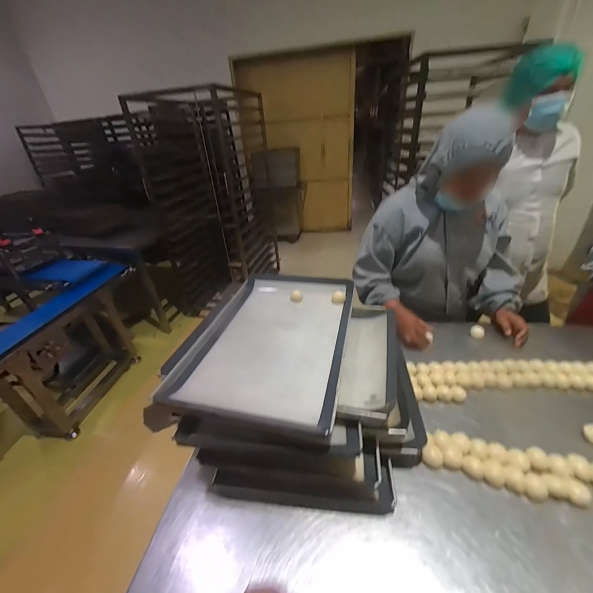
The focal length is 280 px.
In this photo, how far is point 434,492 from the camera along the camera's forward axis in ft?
1.93

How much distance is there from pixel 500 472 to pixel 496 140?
2.607 feet

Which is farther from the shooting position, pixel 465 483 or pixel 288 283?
pixel 288 283

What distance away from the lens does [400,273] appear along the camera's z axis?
1045 mm

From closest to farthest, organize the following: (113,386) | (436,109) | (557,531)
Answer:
(557,531) < (436,109) < (113,386)

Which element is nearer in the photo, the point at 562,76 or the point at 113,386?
the point at 562,76

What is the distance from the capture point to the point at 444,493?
1.925ft

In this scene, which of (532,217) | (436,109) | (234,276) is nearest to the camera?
(532,217)

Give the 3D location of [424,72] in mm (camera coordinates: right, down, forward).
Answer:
(610, -1066, 1350)

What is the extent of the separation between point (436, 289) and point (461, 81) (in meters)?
1.20

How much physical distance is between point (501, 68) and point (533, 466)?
1.75m

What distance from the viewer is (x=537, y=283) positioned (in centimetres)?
129.2

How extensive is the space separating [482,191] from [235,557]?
1.08 metres

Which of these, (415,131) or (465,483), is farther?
(415,131)

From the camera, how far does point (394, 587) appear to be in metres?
0.47

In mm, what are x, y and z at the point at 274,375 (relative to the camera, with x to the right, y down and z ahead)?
(-54, 192, 695)

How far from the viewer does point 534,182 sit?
107.1cm

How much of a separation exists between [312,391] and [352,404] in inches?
3.93

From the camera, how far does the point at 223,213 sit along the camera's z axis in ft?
8.85

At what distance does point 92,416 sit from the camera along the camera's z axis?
175.0 cm

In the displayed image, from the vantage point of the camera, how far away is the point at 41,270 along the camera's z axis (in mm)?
1987

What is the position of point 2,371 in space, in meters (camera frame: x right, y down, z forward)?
(-1.356, 0.344, 1.311)

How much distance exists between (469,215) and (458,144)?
0.23 meters
